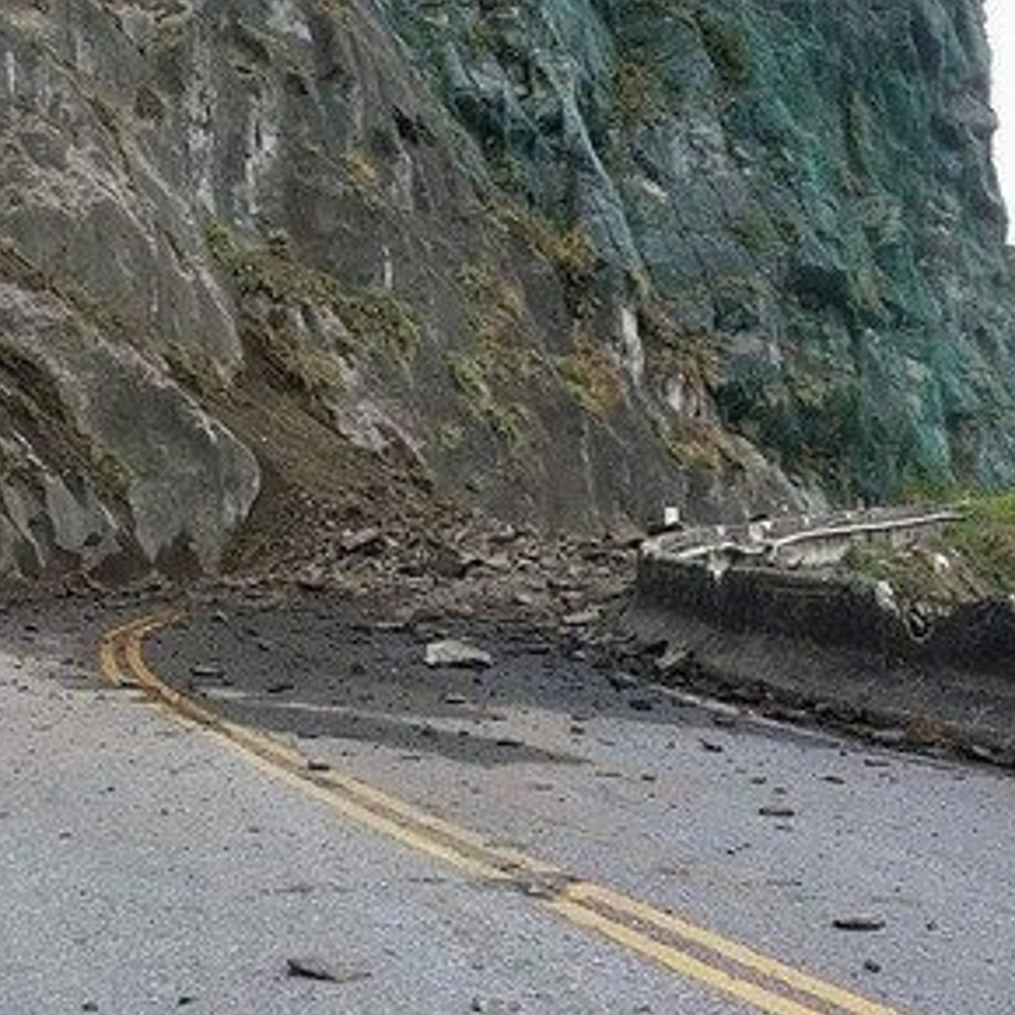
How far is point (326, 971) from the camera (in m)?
4.672
